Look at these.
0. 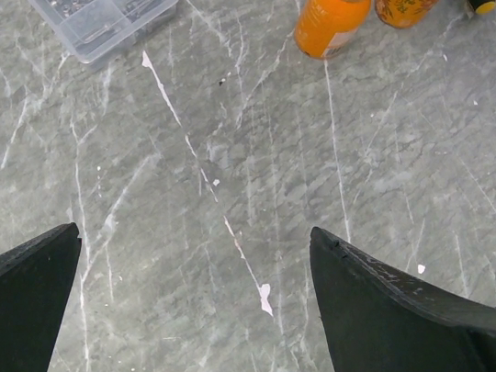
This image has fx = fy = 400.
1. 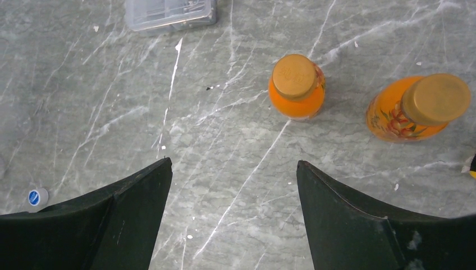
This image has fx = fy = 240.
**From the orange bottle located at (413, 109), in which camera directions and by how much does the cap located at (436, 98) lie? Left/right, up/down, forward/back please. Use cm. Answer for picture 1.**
Right: 1.3 cm, up: 0.8 cm, back: 0.7 cm

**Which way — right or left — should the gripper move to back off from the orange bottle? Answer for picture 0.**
Left

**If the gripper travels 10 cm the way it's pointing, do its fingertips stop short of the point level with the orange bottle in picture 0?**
Yes

